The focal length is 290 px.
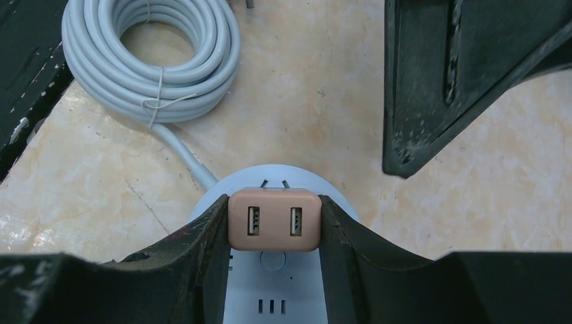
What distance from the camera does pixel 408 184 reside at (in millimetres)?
287

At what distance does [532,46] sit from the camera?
0.096 m

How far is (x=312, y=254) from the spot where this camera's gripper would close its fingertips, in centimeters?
4.0

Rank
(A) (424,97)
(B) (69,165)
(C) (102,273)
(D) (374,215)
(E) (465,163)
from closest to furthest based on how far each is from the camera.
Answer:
(C) (102,273) < (A) (424,97) < (B) (69,165) < (D) (374,215) < (E) (465,163)

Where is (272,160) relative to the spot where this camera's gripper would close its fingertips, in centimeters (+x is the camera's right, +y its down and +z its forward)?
(-0.8, -2.3, 9.3)

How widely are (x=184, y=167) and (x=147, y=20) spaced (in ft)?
0.361

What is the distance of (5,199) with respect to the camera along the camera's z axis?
18.1 cm

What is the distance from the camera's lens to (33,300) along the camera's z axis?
3.1 centimetres

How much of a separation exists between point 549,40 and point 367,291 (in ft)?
0.324

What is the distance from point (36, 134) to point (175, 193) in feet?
0.312

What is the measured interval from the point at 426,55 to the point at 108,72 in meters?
0.172

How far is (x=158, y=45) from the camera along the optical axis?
21.9 cm

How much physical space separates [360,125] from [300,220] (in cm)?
17.5

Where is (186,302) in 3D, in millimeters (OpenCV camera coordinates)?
(-24, 34, 70)

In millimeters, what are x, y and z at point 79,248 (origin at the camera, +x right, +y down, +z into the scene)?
(-138, 56, 192)

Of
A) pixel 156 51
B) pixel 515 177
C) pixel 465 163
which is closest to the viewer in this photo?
pixel 156 51

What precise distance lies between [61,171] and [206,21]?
14.0 cm

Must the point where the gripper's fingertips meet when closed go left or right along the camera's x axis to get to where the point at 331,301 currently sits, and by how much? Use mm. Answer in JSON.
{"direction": "right", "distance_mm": 21}

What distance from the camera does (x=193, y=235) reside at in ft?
0.305

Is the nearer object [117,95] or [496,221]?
[117,95]

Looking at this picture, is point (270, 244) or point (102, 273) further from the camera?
point (270, 244)

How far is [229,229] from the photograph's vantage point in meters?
0.120

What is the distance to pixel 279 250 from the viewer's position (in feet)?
0.400

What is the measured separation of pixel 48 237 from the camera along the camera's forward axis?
0.187 meters

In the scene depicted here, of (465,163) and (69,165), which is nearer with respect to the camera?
(69,165)

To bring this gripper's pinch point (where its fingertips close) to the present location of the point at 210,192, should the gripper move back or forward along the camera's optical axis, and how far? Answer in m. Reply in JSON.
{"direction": "forward", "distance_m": 0.019}

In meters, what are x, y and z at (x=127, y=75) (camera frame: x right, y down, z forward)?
(-0.096, -0.053, 0.176)
